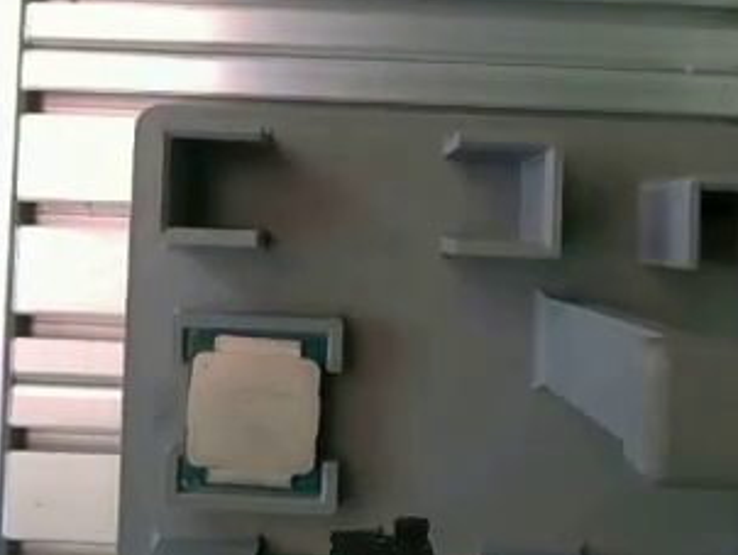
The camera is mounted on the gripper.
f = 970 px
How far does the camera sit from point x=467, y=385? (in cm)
That's 34.3 cm.
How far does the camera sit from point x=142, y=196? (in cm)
That's 33.5 cm.
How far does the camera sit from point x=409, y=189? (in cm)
That's 33.8 cm.
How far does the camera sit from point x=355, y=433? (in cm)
That's 34.2 cm.
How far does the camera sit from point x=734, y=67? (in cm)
That's 34.7 cm.
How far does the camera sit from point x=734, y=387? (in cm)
That's 20.3 cm.
